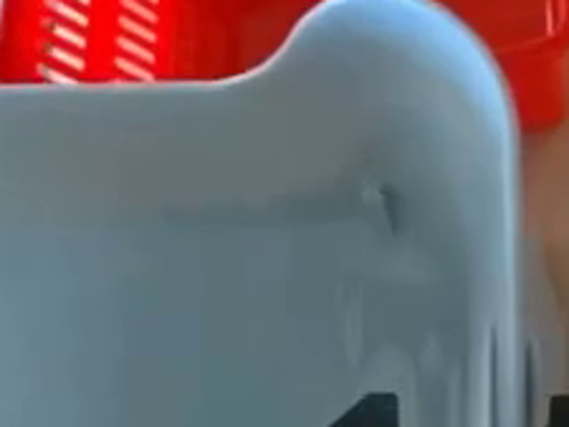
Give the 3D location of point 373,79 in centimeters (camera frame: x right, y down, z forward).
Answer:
(1.5, -2.2, 14.0)

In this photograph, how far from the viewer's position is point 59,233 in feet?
0.616

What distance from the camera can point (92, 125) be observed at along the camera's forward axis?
170 millimetres

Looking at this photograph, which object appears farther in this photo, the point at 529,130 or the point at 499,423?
the point at 529,130

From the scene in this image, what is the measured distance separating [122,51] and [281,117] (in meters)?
0.122

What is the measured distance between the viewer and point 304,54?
0.143m

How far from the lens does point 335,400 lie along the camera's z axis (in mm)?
163

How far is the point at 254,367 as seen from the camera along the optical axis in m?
0.169

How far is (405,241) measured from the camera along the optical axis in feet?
0.532

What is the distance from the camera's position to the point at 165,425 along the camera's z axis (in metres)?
0.171

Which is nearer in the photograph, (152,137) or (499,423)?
(499,423)

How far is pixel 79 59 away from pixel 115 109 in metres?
0.092

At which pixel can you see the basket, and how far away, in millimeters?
[82, 339], 180 millimeters

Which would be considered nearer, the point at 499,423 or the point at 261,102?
the point at 499,423

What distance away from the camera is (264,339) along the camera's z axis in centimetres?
16.9

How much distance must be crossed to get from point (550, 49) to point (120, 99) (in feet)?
0.270

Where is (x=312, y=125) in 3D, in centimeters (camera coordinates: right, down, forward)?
(0.6, -1.6, 15.5)

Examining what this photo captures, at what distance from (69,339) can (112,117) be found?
49mm
